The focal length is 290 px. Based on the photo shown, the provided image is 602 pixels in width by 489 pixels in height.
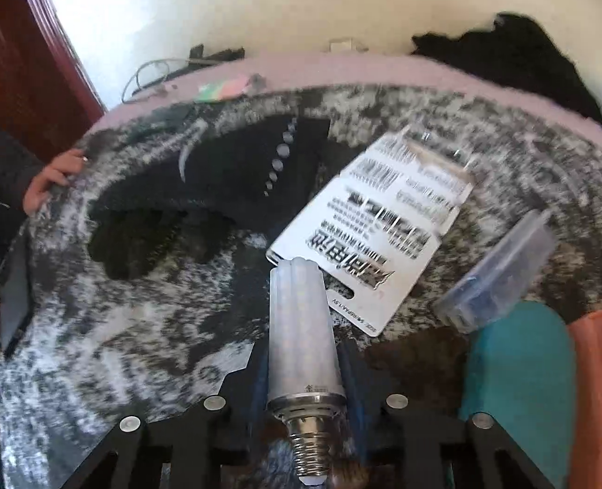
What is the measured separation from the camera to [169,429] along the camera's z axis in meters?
0.06

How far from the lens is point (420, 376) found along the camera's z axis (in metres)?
0.12

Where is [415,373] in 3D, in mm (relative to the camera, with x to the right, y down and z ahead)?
(56, 62, 121)

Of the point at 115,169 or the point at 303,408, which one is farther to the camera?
the point at 115,169

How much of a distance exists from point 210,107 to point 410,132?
0.723 ft

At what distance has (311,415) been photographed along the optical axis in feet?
0.28

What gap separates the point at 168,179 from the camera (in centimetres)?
18.3

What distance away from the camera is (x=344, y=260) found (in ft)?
0.52

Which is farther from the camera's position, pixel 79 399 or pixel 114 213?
pixel 114 213

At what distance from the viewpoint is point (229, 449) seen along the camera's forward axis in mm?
57

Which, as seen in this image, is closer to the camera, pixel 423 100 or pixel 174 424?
pixel 174 424

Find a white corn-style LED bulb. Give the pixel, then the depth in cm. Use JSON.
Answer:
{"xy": [301, 328], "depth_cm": 10.8}

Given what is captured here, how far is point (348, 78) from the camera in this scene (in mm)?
291

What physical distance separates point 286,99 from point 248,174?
14.6 centimetres

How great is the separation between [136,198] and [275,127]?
115 millimetres

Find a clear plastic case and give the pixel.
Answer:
[499,272]

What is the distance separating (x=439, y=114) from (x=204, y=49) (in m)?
0.48

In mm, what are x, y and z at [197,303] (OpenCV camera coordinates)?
(-64, 35, 164)

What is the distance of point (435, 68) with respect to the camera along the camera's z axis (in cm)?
30.0
